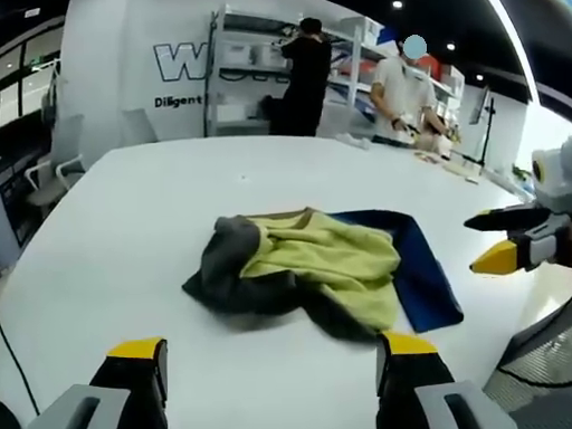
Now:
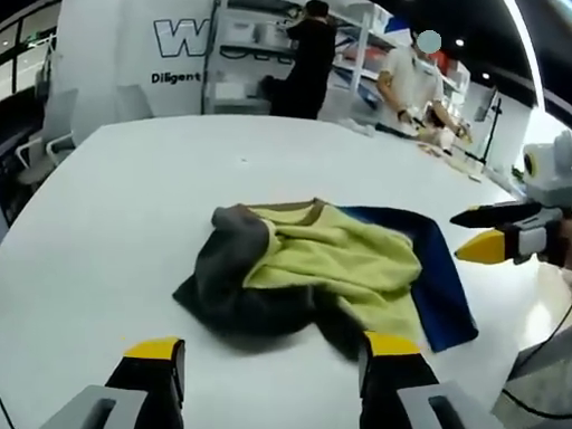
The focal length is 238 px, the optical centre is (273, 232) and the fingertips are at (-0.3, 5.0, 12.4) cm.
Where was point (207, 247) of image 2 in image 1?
[209, 247]
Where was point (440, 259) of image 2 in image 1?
[419, 251]
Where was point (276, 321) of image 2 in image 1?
[267, 303]
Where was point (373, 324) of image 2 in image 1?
[353, 306]
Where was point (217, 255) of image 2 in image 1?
[216, 252]
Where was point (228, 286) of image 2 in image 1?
[227, 277]
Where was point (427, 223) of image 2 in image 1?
[406, 220]
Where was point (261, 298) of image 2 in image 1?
[255, 286]
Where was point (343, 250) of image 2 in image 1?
[328, 248]
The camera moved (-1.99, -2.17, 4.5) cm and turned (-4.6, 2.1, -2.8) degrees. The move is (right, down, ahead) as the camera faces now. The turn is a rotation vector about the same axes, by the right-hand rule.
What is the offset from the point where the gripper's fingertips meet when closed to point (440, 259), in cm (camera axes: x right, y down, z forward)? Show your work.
Match in image 1: (419, 251)
Lens distortion: too large to triangulate
Estimated depth ≈ 23.6 cm
Right of the camera ≈ 20.4 cm
Down from the camera ≈ 3.4 cm
From the fingertips = (right, down, depth) - fingertips = (20.4, 3.4, 23.6) - (-0.3, 5.0, 12.4) = (20.7, -1.6, 11.2) cm
If I closed now, would that point be between the fingertips? no
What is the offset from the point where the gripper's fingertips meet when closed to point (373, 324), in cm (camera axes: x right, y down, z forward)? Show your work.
Match in image 1: (353, 306)
Lens distortion: too large to triangulate
Estimated depth ≈ 18.9 cm
Right of the camera ≈ 9.0 cm
Down from the camera ≈ 8.3 cm
From the fingertips = (right, down, depth) - fingertips = (9.0, 8.3, 18.9) - (-0.3, 5.0, 12.4) = (9.3, 3.3, 6.5) cm
If I closed now, would that point be between the fingertips? no
